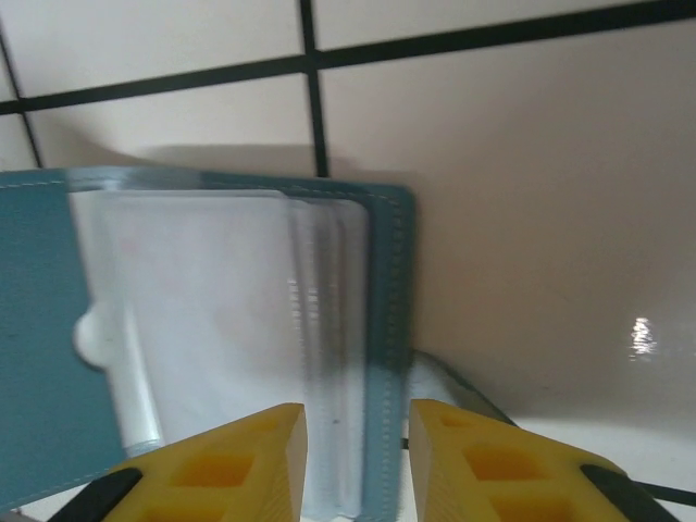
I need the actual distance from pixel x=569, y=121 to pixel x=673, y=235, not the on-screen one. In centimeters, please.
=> 3 centimeters.
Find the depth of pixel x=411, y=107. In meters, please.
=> 0.09 meters.
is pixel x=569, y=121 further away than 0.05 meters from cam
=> Yes.
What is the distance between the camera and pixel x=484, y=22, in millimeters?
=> 81 millimeters.
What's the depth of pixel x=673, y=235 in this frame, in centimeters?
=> 8 centimeters.
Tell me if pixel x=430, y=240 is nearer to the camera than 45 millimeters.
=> No.
